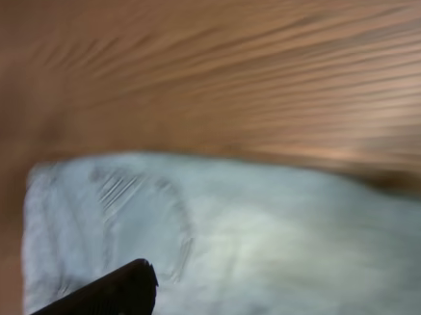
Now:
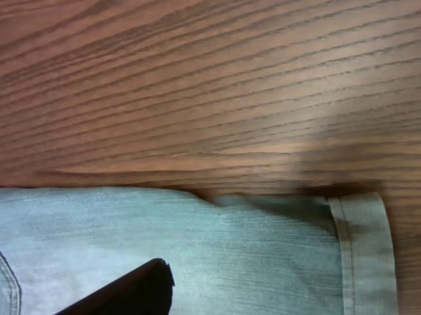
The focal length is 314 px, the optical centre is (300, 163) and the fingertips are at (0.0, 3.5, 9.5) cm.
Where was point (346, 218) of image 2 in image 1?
out of view
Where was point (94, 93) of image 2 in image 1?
[285, 89]
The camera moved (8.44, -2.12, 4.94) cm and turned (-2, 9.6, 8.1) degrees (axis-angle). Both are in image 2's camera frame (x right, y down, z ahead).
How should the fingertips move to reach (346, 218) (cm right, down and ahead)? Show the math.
Same point in image 1: out of view, so can't triangulate
Depth: about 21.7 cm
Right of the camera = (x - centre x) * depth / focal length = (346 - 300) * 21.7 / 314 = 3.2 cm
Down from the camera = (y - centre y) * depth / focal length = (218 - 163) * 21.7 / 314 = 3.8 cm
Offset = (right, down, depth) - fingertips = (3.2, 3.8, 21.7) - (0.0, 3.5, 9.5) = (3.2, 0.3, 12.2) cm
Would closing now pinch that exact spot? no
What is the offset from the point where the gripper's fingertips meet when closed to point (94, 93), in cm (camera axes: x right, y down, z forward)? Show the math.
Same point in image 1: (285, 89)
Lens distortion: small
With the camera's turn undone = (285, 89) rotated by (2, -9.6, -8.1) degrees = (220, 82)
Shift in x = 220 - 94 = 126 px
Pixels from centre = 220 - 300 = -80 px
Depth = (focal length * move right - pixels from centre * move ahead) / shift = (314 * 8.44 - (-80) * 4.94) / 126 = (2650.16 - (-395.2)) / 126 = 3045.36 / 126 = 24.2 cm
Right of the camera: about -16.1 cm
Down from the camera: about -5.4 cm
Offset = (right, down, depth) - fingertips = (-16.1, -5.4, 24.2) - (0.0, 3.5, 9.5) = (-16.1, -8.9, 14.7) cm
Would closing now pinch that exact spot? no
